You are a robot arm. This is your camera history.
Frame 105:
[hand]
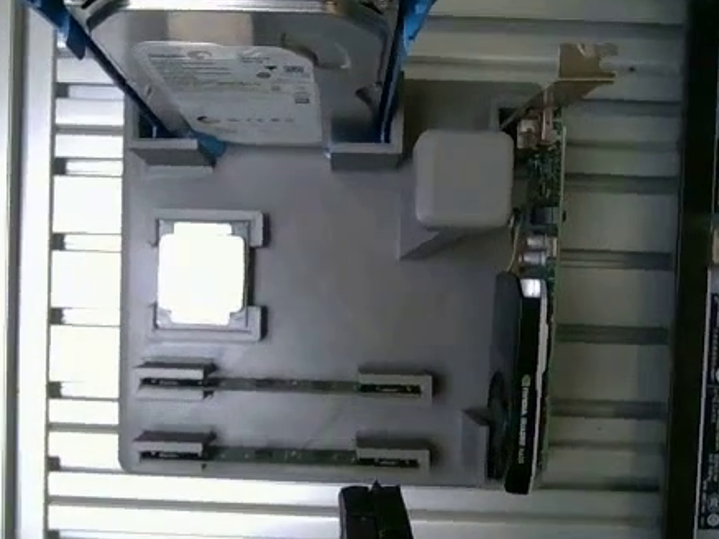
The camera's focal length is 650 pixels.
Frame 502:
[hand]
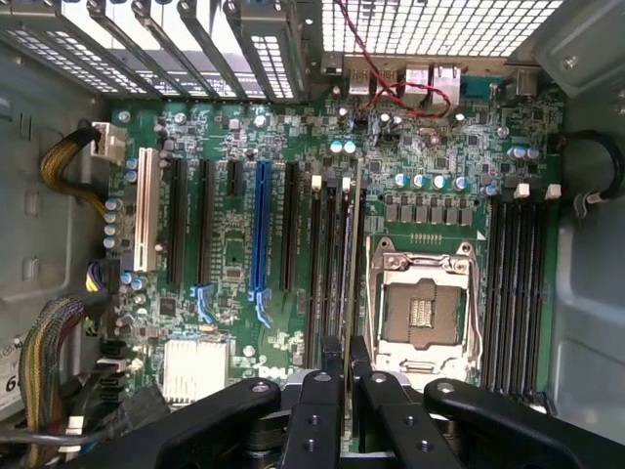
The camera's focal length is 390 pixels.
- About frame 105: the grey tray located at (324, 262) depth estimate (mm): 329
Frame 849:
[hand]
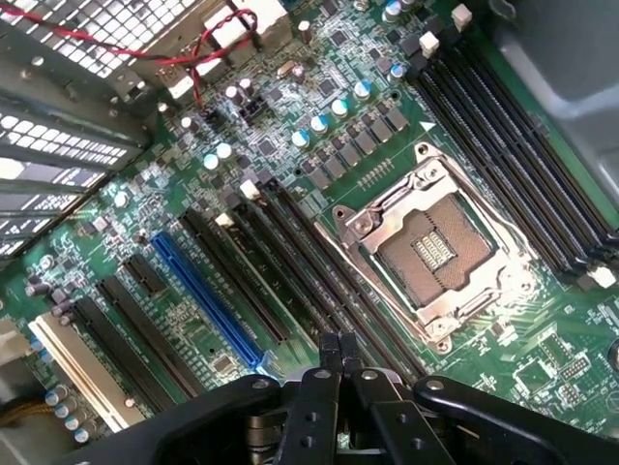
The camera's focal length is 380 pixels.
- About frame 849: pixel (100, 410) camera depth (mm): 209
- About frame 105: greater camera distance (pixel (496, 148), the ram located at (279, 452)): ram located at (279, 452)
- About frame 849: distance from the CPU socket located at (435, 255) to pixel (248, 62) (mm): 147
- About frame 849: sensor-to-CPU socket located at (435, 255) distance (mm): 208
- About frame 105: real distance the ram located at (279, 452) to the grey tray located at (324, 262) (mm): 99
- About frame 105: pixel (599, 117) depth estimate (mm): 351
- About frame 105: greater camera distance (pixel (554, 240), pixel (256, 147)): pixel (256, 147)
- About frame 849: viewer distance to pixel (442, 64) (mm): 202
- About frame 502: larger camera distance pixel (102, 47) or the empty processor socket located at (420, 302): empty processor socket located at (420, 302)
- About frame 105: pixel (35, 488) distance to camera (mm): 328
